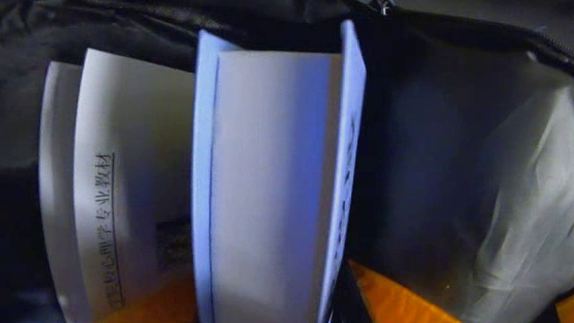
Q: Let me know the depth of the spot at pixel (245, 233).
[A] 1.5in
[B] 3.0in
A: [B]
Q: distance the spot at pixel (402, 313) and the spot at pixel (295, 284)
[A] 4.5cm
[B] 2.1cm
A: [A]
